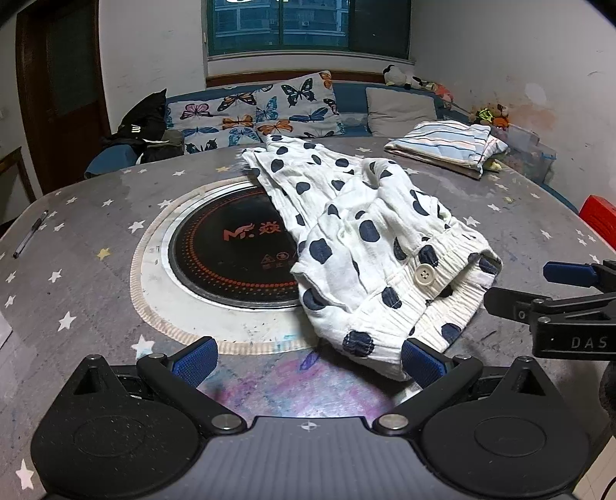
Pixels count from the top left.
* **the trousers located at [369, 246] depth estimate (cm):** 23.7
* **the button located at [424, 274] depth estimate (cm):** 22.4
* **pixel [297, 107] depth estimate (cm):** 168.1
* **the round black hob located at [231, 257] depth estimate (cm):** 27.9
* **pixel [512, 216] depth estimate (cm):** 36.4
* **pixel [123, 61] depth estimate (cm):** 126.8
